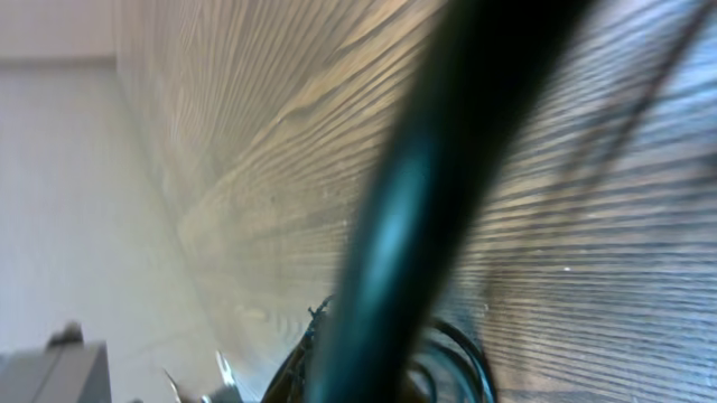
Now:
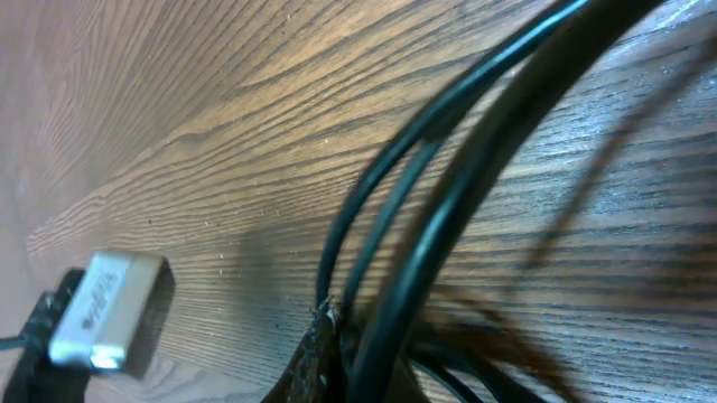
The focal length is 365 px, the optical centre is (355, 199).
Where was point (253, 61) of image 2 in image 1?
[351, 16]
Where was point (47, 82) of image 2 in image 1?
[169, 89]
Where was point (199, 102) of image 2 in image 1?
[302, 74]
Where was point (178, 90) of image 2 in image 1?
[280, 67]
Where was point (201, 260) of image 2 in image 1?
[325, 229]
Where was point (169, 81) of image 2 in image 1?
[270, 60]
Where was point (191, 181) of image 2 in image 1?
[305, 155]
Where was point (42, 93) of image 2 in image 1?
[166, 101]
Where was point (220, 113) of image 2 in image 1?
[324, 81]
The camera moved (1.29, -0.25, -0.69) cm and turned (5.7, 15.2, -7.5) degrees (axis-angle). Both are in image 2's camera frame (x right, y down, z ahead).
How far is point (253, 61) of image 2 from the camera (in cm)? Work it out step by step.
Match in image 1: (351, 16)
Lens distortion: small
Corrected for the turn = (351, 16) rotated by (-5.7, -15.2, 7.5) degrees = (276, 50)
Shift in x = 276 - 253 = 23 px
Pixels from centre = 276 - 355 = -79 px
Depth = (focal length * move right - pixels from centre * move ahead) / shift = (365 * 1.29 - (-79) * (-0.69)) / 23 = (470.85 - 54.51) / 23 = 416.34 / 23 = 18.1 cm
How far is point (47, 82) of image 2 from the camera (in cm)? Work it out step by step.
Match in image 1: (169, 89)
Lens distortion: small
Corrected for the turn = (169, 89) rotated by (-5.7, -15.2, 7.5) degrees = (51, 77)
Shift in y = 77 - 82 = -5 px, too small to triangulate
Depth by eye ~ 41.7 cm
